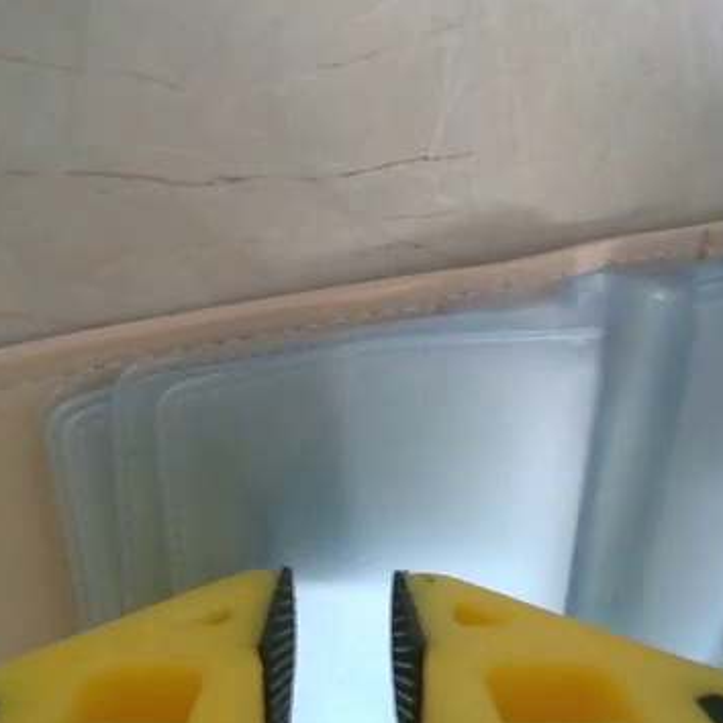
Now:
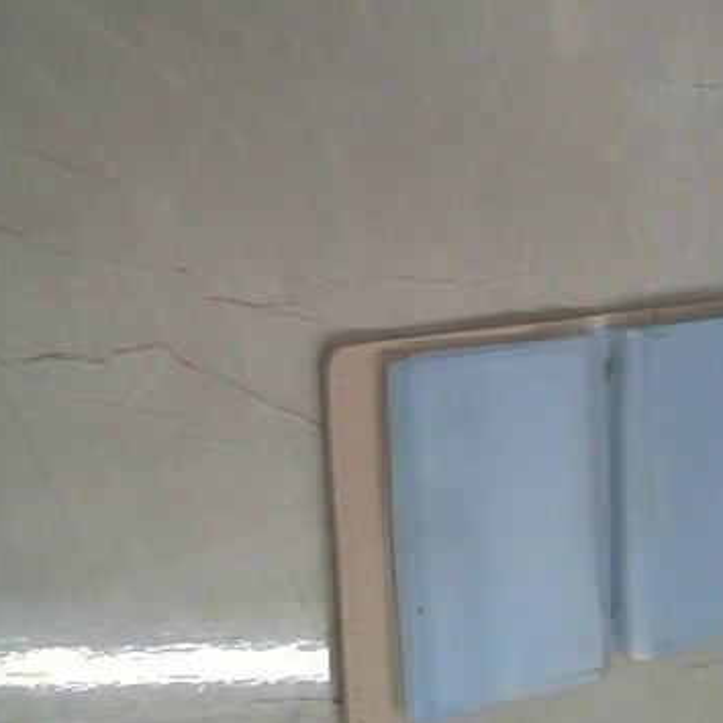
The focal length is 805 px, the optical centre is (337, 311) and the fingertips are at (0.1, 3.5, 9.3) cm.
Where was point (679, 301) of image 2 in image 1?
out of view
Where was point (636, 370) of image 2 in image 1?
[655, 348]
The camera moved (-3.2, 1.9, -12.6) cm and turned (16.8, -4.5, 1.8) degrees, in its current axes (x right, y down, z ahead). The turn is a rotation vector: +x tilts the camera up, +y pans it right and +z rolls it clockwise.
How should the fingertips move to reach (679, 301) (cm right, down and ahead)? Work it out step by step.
In image 1: out of view, so can't triangulate
Depth by eye ≈ 23.6 cm
Right of the camera = (x − centre x) × depth / focal length = (679 − 337) × 23.6 / 805 = 10.0 cm
Down from the camera = (y − centre y) × depth / focal length = (301 − 311) × 23.6 / 805 = -0.3 cm
Offset = (right, down, depth) − fingertips = (10.0, -0.3, 23.6) − (0.1, 3.5, 9.3) = (9.9, -3.8, 14.3) cm
Is that point where the fingertips would close? no
